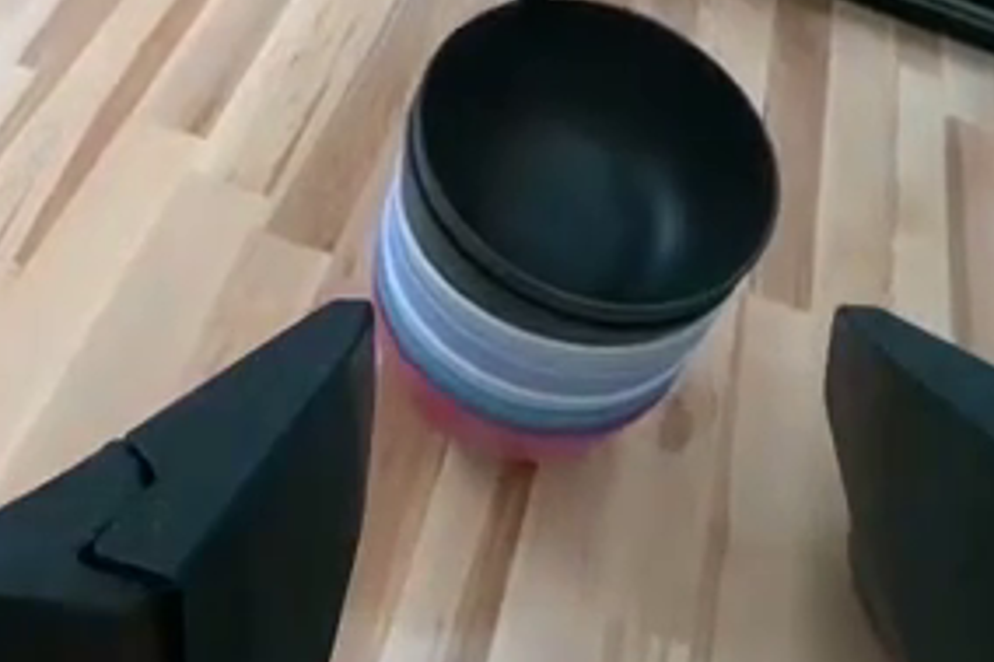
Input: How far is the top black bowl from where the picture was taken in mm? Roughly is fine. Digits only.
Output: 445
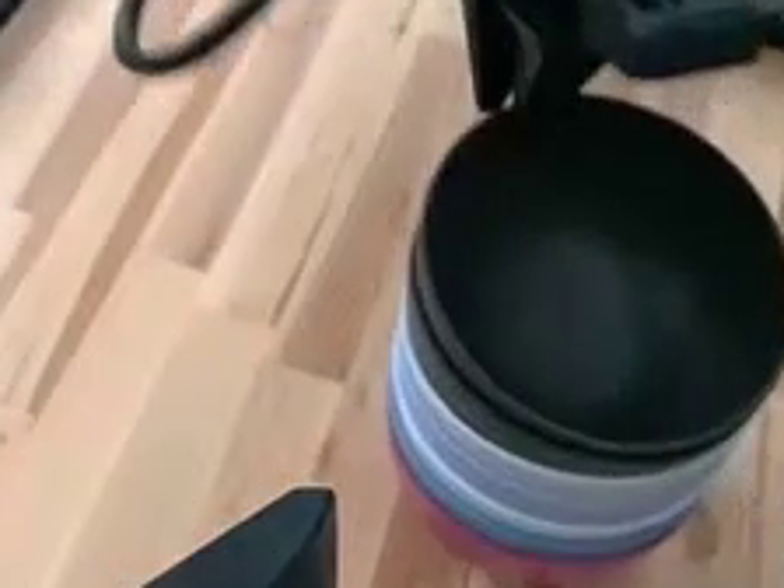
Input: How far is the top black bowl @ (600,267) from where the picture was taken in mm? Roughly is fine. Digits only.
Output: 421
